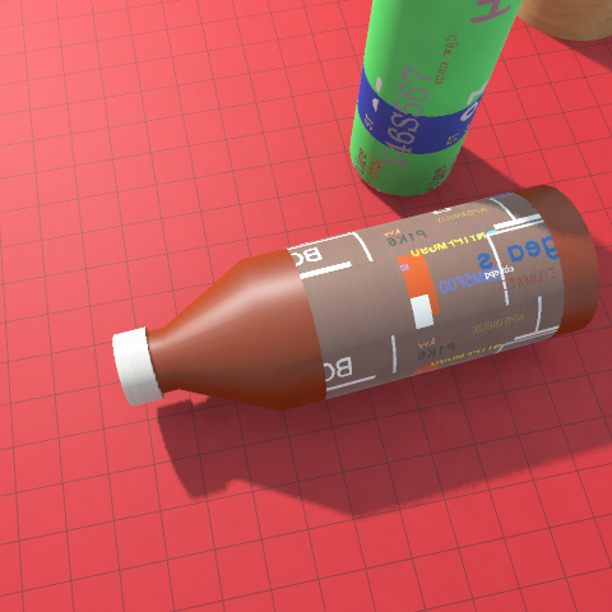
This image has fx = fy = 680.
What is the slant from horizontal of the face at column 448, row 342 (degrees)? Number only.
60
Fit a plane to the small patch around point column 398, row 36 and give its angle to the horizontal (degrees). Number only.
90
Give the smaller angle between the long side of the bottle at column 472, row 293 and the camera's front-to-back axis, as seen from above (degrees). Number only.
69
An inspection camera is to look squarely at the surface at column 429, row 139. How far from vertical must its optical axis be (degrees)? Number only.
90
